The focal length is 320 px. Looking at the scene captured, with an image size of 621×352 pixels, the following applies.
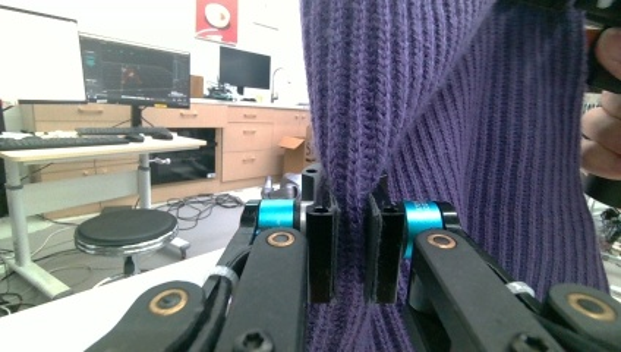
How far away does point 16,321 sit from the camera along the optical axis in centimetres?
31.9

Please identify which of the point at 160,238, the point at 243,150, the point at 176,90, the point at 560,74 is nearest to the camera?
the point at 560,74

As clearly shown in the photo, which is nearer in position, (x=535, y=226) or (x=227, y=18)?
(x=535, y=226)

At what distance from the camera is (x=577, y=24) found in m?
0.151

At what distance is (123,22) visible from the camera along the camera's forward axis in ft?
8.579

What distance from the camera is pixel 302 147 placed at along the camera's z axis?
124.76 inches

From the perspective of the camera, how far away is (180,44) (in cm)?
299.6

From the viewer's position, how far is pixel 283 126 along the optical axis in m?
3.426

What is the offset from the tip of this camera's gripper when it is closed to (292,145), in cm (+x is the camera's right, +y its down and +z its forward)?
(-19.7, -30.6, 307.9)

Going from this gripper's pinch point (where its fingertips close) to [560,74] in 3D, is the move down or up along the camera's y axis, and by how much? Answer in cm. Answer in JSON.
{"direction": "up", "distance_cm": 5.7}

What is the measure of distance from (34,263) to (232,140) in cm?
176.4

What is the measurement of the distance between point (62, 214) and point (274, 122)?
1.952 metres

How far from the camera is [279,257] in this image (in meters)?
0.065

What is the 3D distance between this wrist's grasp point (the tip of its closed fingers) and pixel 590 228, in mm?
144

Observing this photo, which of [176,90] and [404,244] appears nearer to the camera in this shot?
[404,244]

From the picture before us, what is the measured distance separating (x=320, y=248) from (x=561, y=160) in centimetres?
14.0

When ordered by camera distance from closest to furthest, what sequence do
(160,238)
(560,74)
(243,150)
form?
(560,74) → (160,238) → (243,150)

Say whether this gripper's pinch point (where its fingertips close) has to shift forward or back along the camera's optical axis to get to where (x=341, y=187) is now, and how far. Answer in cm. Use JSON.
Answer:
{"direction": "back", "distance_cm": 2.5}

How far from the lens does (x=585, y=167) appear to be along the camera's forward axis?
185 millimetres

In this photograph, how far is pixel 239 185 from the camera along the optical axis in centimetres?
312.2

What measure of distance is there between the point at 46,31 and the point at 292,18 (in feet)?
9.957

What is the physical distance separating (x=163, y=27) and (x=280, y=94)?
1491mm

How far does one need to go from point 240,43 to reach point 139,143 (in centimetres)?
238.0

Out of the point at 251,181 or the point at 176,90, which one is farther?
the point at 251,181

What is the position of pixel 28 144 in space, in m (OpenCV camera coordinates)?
(-1.032, -0.114, 1.152)

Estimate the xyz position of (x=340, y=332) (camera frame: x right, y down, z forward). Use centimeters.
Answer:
(0.9, 4.6, 9.3)

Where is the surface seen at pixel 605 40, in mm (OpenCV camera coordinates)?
(140, -64, 151)
